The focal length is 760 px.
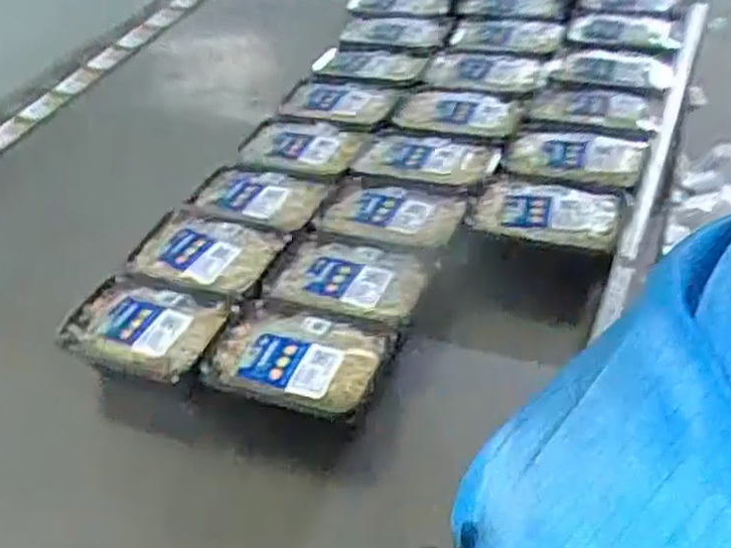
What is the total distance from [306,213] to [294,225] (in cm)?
2.5

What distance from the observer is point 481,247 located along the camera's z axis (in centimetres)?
85.0

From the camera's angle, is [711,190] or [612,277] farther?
[711,190]

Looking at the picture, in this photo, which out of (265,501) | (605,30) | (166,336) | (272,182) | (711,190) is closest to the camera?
(166,336)

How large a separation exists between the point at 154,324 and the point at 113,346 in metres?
0.05

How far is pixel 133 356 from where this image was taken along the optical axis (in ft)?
2.70

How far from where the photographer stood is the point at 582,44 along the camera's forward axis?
3.787 ft

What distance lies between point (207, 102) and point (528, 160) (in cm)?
73.8

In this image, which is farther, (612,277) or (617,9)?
(617,9)

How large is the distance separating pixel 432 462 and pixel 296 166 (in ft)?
1.45

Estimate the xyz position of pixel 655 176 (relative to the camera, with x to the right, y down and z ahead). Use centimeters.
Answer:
(39.0, -13.2, 100.0)

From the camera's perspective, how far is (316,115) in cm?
113.1

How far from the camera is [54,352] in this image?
87.2 cm

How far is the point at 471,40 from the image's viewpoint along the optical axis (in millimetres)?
1199

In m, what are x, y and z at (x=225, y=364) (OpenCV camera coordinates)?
(-0.145, 0.095, 0.802)

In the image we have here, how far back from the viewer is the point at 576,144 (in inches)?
39.13

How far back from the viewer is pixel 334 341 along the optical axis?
79.8 cm

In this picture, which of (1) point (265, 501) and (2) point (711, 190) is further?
(2) point (711, 190)

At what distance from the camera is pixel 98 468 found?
0.91m

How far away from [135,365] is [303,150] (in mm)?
409

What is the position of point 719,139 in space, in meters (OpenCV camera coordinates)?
(1.087, -0.413, 2.266)

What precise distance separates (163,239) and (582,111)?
1.960 ft

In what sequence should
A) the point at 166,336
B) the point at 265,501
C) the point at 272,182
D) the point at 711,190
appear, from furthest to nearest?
the point at 711,190 > the point at 272,182 > the point at 265,501 > the point at 166,336
